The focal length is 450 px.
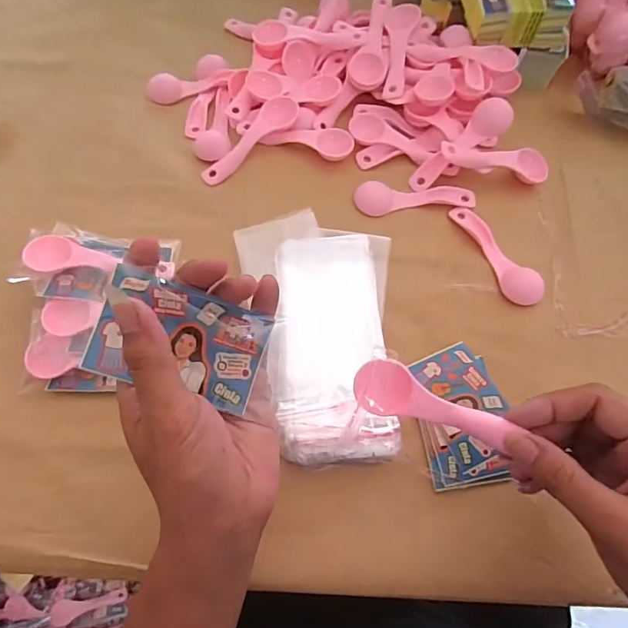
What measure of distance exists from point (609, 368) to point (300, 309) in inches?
10.08

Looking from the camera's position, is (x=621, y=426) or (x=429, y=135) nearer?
(x=621, y=426)

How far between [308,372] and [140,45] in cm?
43.3

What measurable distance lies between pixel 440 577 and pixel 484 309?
0.217m

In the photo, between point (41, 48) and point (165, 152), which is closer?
point (165, 152)

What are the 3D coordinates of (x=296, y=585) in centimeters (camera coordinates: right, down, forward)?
(-1.2, 18.3, 28.8)

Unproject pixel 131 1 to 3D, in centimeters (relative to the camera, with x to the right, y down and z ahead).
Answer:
(-21.5, -36.6, 56.6)

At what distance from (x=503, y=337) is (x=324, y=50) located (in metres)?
0.342

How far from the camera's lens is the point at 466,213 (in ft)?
1.403

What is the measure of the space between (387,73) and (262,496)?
1.380 feet

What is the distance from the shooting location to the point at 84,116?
1.550ft

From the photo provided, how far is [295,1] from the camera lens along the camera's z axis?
0.571m

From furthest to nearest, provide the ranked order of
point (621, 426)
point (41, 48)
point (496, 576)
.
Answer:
point (41, 48) → point (496, 576) → point (621, 426)

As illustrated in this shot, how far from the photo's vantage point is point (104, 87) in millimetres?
496

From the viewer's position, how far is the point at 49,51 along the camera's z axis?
0.522 meters

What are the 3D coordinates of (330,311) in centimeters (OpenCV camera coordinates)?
(1.3, -0.1, 36.4)

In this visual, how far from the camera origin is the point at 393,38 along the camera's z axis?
48.0cm

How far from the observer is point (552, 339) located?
0.375 metres

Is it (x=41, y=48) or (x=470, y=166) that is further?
(x=41, y=48)

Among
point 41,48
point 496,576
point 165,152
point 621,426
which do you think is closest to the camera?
point 621,426

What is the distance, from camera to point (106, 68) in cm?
51.0

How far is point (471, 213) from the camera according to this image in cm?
42.7

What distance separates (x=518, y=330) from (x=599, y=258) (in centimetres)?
11.0
